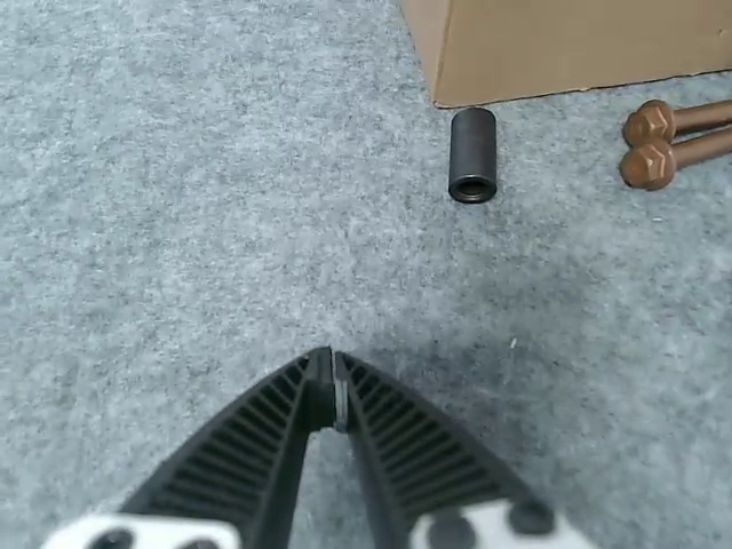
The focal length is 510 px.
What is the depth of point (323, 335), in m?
0.181
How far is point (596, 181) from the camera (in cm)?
20.9
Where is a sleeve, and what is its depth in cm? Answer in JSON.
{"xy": [472, 154], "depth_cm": 19.7}
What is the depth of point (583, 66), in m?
0.218
